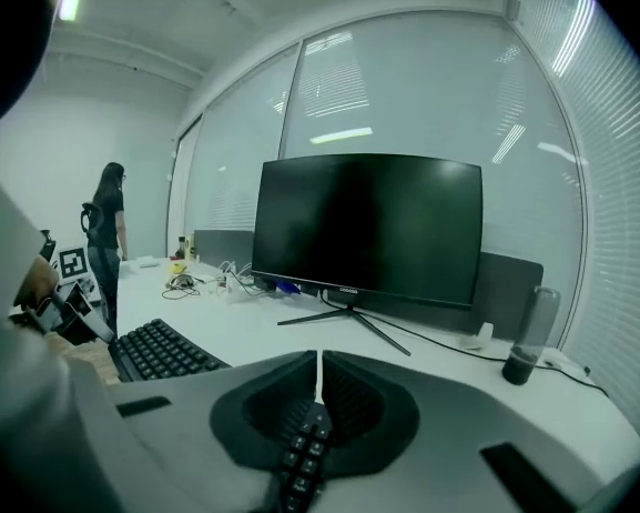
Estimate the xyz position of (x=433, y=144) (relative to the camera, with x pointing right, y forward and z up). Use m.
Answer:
(0.368, 0.436, 0.370)

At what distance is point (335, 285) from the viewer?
0.418 meters

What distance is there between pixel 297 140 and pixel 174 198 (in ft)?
6.095

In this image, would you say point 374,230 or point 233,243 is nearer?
point 374,230

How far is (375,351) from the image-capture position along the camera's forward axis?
328mm

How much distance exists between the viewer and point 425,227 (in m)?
0.349

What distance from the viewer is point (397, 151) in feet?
1.633

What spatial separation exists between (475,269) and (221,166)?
4.858 feet

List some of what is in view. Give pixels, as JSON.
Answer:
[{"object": "person", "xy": [107, 235]}, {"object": "keyboard", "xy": [161, 352]}]

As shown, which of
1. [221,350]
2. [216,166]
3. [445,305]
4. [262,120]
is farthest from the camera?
[216,166]

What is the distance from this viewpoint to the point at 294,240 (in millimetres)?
453

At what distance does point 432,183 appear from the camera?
1.114ft

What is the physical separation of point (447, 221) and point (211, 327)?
0.625 metres

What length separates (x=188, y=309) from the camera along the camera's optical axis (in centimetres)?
42.2

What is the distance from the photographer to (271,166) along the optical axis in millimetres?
478

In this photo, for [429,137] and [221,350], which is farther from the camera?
[429,137]

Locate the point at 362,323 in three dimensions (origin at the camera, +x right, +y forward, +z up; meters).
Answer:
(0.121, 0.449, -0.191)

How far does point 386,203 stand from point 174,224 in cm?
217.5
